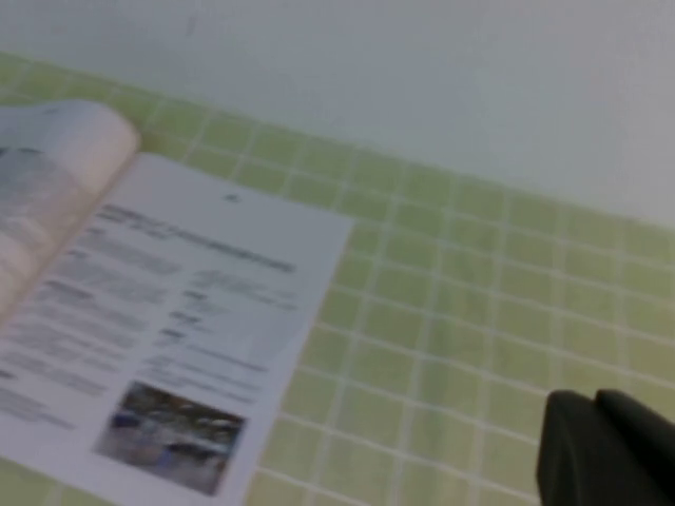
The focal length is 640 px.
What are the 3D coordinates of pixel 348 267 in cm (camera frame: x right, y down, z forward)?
(1.1, 0.0, 51.8)

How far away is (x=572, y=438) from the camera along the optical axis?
9.8 cm

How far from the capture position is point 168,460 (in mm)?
401

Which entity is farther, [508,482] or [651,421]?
[508,482]

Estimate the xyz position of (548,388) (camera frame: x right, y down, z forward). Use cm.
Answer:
(15.3, 8.7, 46.1)

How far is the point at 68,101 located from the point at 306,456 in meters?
0.375

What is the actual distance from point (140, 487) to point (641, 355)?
367mm

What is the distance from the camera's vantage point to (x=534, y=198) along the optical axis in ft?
1.937

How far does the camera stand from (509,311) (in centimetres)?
50.3

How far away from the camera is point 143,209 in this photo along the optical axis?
533mm

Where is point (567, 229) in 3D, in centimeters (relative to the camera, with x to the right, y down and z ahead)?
(20.5, -3.4, 56.8)

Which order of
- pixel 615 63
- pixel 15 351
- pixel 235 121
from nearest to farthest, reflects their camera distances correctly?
pixel 15 351, pixel 615 63, pixel 235 121

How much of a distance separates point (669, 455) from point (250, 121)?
569 millimetres

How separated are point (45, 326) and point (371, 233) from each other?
26.1 centimetres

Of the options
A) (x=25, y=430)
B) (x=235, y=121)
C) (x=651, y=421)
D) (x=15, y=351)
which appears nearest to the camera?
(x=651, y=421)

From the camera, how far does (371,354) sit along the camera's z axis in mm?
466

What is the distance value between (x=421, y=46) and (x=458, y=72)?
37 mm

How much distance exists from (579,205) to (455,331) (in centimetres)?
19.9

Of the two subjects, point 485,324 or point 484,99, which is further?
point 484,99

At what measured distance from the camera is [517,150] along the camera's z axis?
0.571 m

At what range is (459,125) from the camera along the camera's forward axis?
57.0 cm

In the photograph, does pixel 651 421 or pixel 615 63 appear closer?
pixel 651 421

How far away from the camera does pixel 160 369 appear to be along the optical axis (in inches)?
17.36
